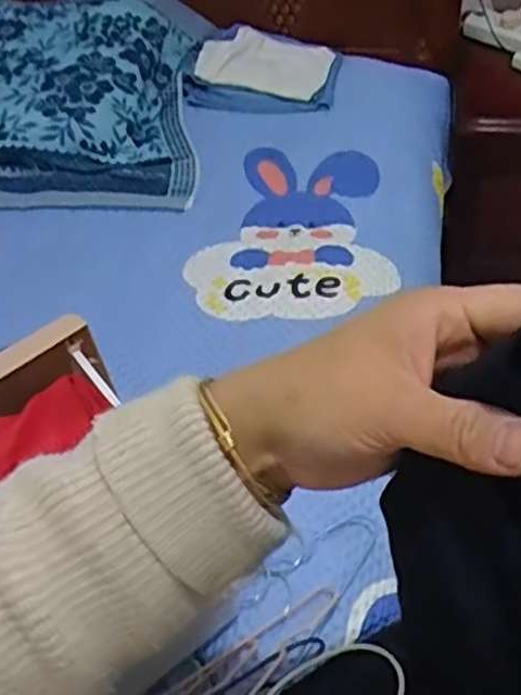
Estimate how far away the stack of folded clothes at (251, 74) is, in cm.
107.6
